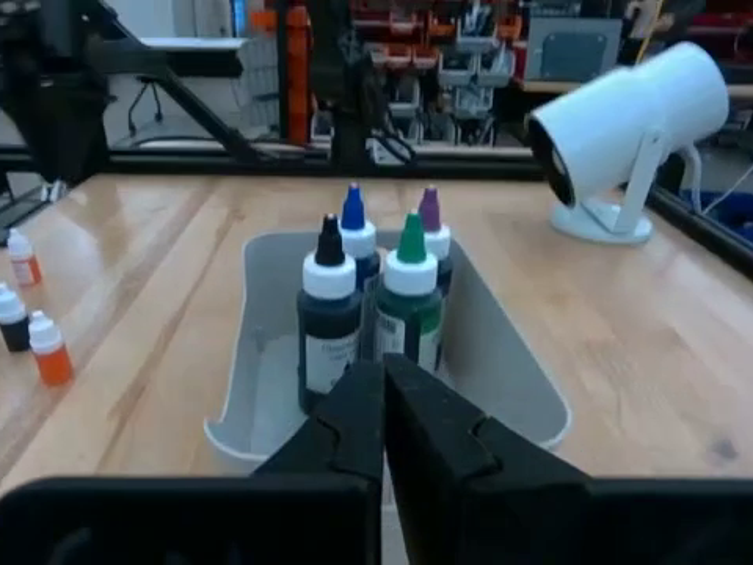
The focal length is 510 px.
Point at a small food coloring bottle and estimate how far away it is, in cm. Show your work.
Pixel: (49, 347)
Edges: (35, 311), (61, 383)
Apparent size = √((61 - 35)² + (383 - 311)²) = 77 px
True size ≈ 5.0 cm
Depth = focal length · true size / apparent size = 510 · 5.0 / 77 = 33.1 cm
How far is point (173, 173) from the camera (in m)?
0.705
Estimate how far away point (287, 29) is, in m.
2.407
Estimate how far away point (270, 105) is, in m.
2.614
